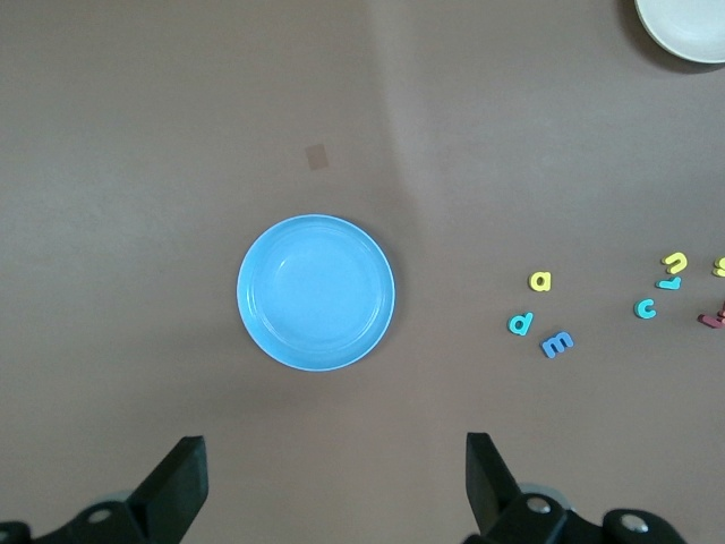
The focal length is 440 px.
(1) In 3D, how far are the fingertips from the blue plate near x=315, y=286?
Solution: 0.411 meters
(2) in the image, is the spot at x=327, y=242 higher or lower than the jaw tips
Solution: higher
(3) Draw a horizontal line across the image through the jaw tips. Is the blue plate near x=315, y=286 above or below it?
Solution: above
